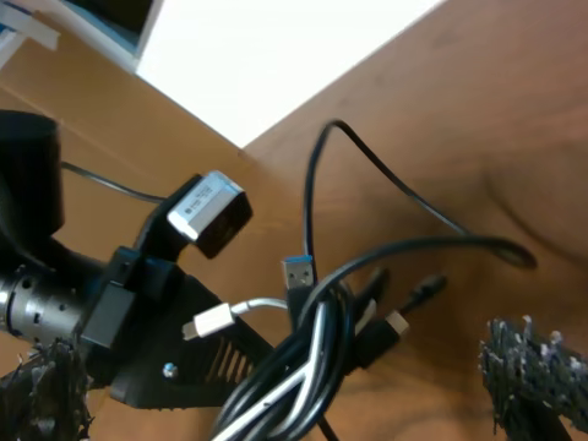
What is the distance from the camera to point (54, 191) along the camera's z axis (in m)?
0.197

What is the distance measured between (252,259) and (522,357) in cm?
54.9

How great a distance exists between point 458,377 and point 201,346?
0.159m

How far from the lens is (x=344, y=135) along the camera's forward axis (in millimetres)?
592

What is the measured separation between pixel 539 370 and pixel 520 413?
0.048 ft

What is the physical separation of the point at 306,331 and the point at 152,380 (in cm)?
8.5

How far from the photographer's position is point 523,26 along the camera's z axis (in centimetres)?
38.9

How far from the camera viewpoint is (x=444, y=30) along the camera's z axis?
1.698ft

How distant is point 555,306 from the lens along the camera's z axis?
0.740ft

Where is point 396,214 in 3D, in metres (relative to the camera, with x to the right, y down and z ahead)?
(0.098, -0.005, 0.387)

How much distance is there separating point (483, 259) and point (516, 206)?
0.142ft

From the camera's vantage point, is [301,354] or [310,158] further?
[310,158]

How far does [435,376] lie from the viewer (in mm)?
260

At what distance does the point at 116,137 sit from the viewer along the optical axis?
0.985 m

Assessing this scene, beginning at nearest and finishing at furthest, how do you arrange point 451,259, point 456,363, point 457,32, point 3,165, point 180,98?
1. point 3,165
2. point 456,363
3. point 451,259
4. point 457,32
5. point 180,98

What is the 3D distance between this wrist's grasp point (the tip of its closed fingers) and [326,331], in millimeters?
50

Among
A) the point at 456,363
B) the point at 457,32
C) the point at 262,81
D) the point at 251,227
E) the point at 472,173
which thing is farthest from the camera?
the point at 262,81

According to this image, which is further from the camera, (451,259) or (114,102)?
(114,102)

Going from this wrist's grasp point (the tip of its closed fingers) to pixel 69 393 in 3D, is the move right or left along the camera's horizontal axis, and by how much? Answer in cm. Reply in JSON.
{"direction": "left", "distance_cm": 4.4}

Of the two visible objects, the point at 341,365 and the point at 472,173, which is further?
the point at 472,173

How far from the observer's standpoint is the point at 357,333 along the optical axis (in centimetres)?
15.5

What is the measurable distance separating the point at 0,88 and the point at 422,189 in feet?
3.150

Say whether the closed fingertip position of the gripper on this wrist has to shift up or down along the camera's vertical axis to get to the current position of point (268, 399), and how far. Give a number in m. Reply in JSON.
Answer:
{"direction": "down", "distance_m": 0.027}

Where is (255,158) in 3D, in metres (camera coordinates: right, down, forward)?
(-0.094, -0.149, 0.955)

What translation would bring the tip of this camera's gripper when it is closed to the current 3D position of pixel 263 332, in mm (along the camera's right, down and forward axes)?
(-30, 97, 370)

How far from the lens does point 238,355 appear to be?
0.652 feet

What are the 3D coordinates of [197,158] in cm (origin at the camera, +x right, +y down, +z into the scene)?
(-26.8, -17.2, 109.4)
